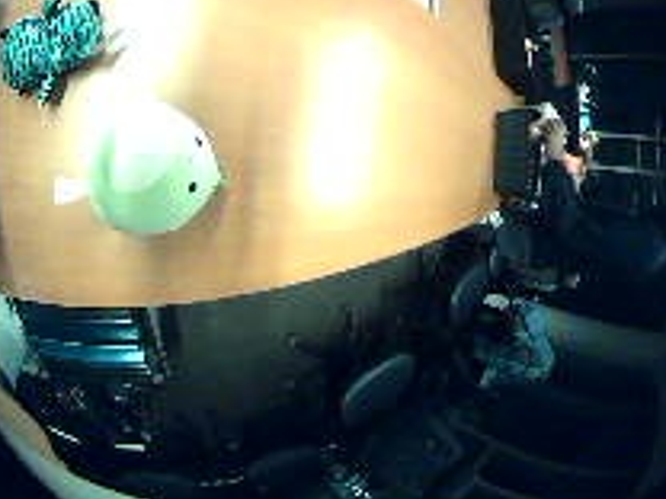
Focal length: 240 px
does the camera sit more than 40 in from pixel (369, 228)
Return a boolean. false
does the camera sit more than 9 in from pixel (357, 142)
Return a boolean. true
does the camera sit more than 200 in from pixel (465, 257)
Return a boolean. false
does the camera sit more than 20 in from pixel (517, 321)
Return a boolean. true
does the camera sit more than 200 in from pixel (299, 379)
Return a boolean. false
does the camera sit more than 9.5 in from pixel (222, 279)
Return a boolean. true
